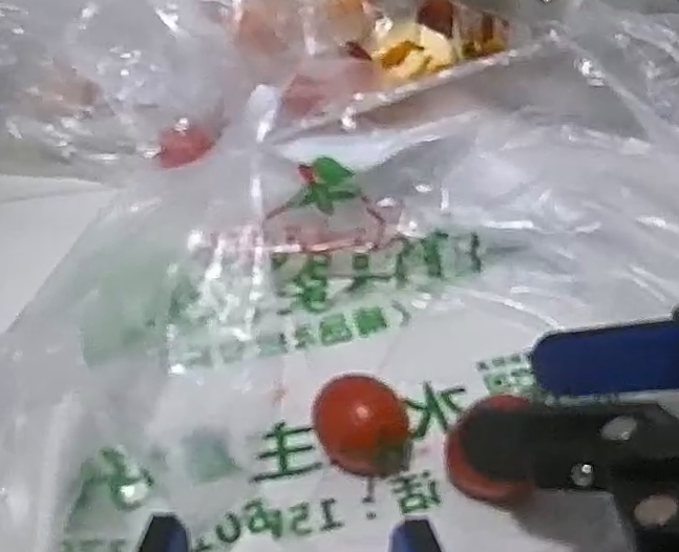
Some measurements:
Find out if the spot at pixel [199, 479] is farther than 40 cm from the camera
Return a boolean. False
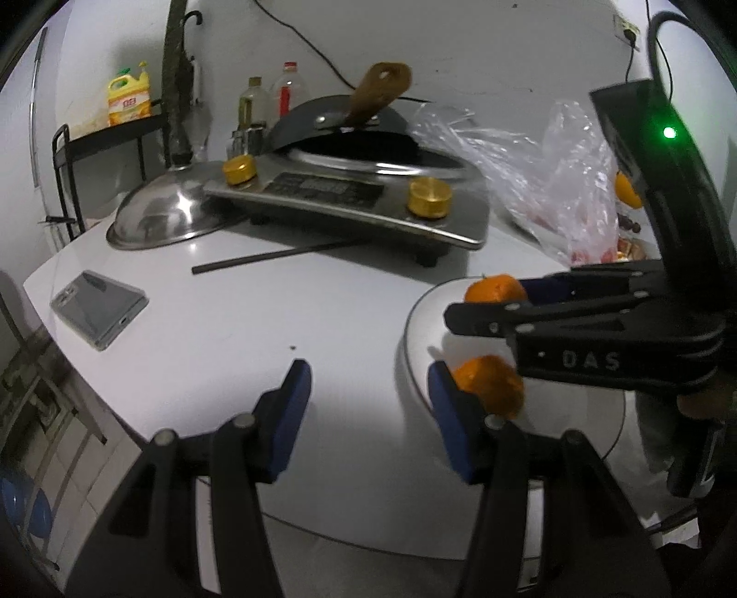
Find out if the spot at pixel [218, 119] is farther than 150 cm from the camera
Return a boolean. False
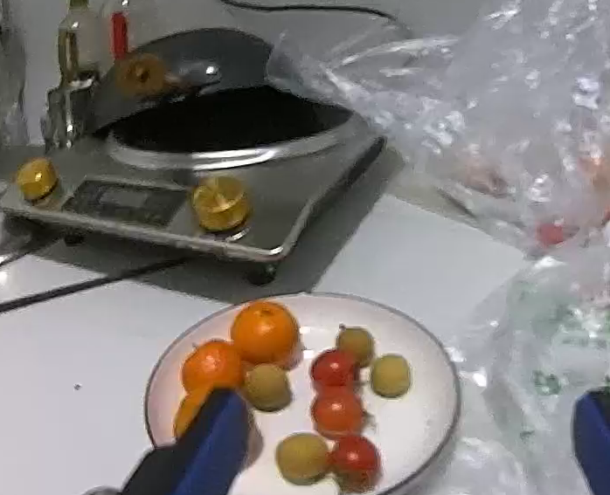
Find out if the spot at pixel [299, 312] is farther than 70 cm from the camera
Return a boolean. False
